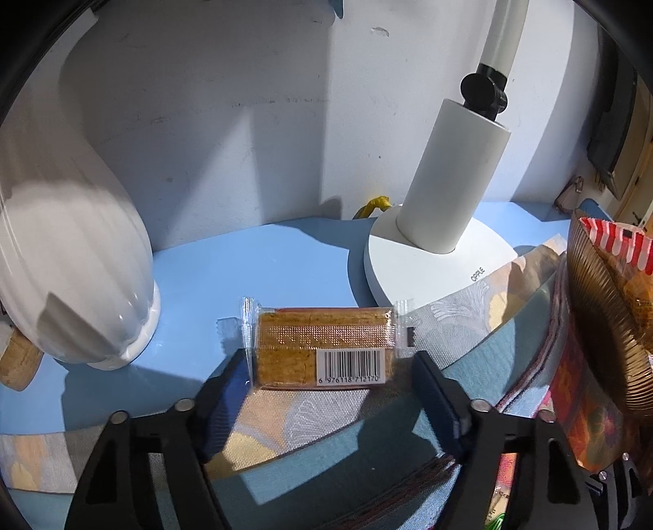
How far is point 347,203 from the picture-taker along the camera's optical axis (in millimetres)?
202

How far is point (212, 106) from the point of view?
102mm

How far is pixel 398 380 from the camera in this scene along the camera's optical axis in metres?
0.109

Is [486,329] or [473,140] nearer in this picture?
[473,140]

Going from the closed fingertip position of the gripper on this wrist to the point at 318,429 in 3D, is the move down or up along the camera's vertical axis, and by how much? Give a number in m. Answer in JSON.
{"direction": "down", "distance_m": 0.029}

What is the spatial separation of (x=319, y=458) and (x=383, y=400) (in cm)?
4.0

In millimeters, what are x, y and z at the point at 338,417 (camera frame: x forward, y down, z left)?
(104, 59, -5)

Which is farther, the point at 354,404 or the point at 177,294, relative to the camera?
the point at 177,294

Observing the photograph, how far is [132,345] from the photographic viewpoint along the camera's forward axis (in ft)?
0.336

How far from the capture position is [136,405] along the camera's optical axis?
93 millimetres

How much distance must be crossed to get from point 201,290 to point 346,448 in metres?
0.121

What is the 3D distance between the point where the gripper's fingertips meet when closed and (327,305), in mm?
29

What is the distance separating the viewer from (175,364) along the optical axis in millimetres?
112

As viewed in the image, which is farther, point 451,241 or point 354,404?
point 451,241

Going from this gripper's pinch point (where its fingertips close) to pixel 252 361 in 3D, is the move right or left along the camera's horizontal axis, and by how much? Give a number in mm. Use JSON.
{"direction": "left", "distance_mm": 35}

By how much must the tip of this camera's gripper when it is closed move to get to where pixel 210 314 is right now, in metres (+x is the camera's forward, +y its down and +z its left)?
(0.002, -0.019, 0.067)

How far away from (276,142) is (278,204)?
0.050 m

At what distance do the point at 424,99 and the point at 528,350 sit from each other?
7.47 inches

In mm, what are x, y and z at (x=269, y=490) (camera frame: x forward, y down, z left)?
(77, 84, 24)

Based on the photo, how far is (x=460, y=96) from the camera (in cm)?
14.5

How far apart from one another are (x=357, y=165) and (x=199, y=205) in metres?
0.120

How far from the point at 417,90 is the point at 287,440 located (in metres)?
0.233

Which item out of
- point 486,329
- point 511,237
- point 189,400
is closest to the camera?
point 189,400

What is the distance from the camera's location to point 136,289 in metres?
0.089

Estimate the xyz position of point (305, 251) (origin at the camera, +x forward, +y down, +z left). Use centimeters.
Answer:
(17.2, -2.5, 1.5)

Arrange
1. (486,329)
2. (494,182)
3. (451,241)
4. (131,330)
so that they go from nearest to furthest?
1. (131,330)
2. (486,329)
3. (451,241)
4. (494,182)

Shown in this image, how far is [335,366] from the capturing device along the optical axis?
0.348ft
